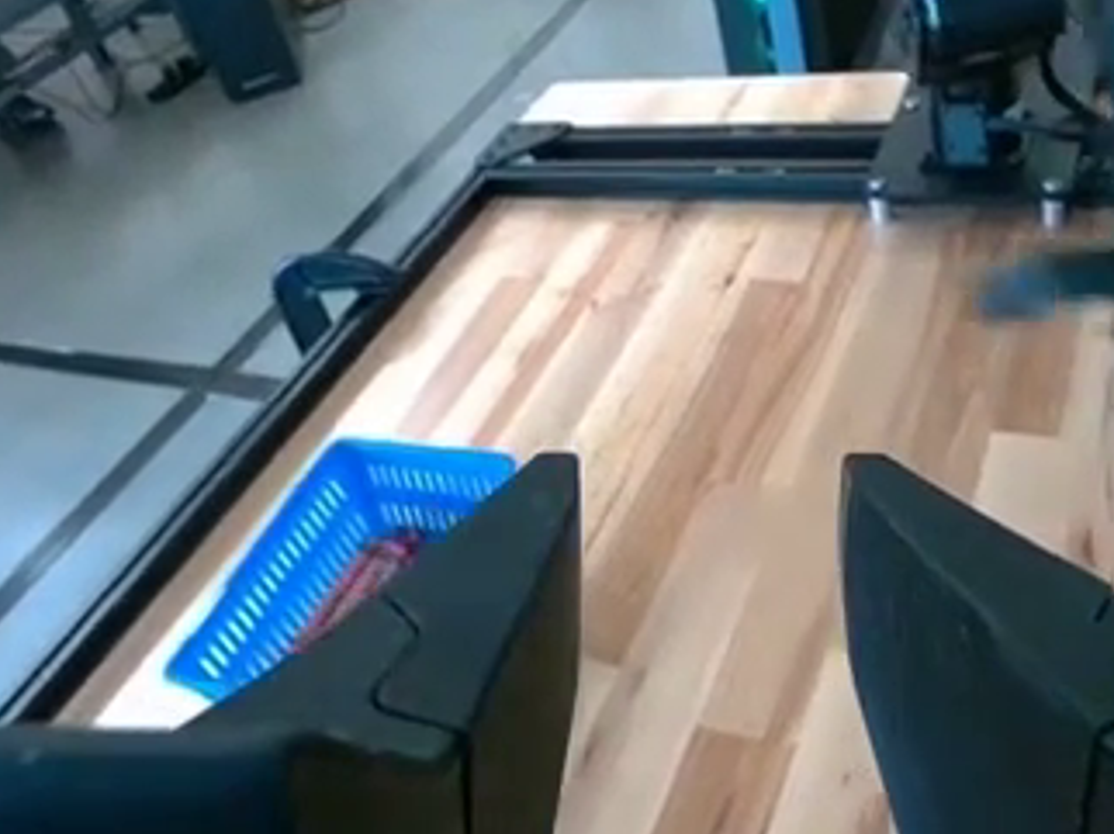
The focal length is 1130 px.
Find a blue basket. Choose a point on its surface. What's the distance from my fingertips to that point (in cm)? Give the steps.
Where the fingertips would meet: pixel (722, 513), depth ≈ 11.0 cm
Blue basket: pixel (385, 486), depth ≈ 58.5 cm
Ahead = object depth - fingertip depth = 58.5 - 11.0 = 47.5 cm
Right of the fingertips ≈ -13.2 cm
Down from the fingertips ≈ 6.9 cm
Distance = √(ahead² + right² + down²) = √(47.5² + (-13.2)² + 6.9²) = 49.8 cm
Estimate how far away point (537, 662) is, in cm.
7.6
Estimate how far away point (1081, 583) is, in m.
0.077
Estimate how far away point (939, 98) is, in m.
0.695
